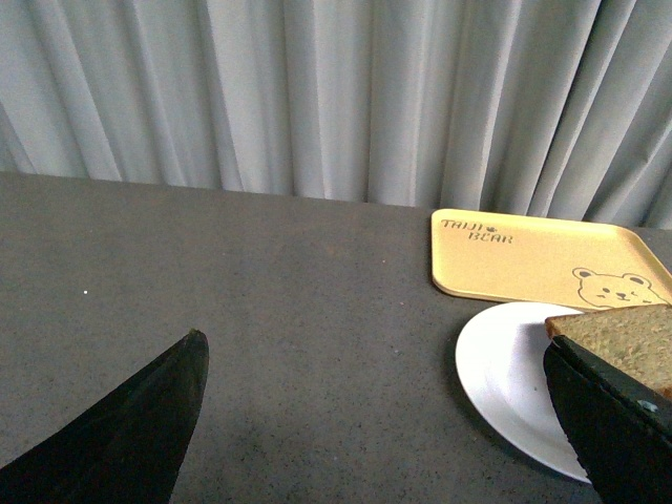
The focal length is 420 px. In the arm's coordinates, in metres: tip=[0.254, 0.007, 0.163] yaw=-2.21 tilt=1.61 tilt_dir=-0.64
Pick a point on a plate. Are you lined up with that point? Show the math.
Plate: pixel (504, 369)
Where the gripper would land, going straight down: below the image
Error right in the image ≈ 0.161 m
Error up in the image ≈ 0.227 m
Image right, in the arm's axes = (cos(yaw), sin(yaw)) = (cos(-2.21), sin(-2.21)) = (-0.597, -0.803)
Image up, in the arm's axes = (-sin(yaw), cos(yaw)) = (0.803, -0.597)
Move = error right · image right + error up · image up = 0.161 · (-0.597, -0.803) + 0.227 · (0.803, -0.597) = (0.086, -0.265) m
Goal = tip + move = (0.254, 0.007) + (0.086, -0.265) = (0.340, -0.258) m
Distance to move = √(0.086² + (-0.265)²) = 0.279 m
Lined up (within 0.02 m)? 0.279 ≥ 0.02, so no
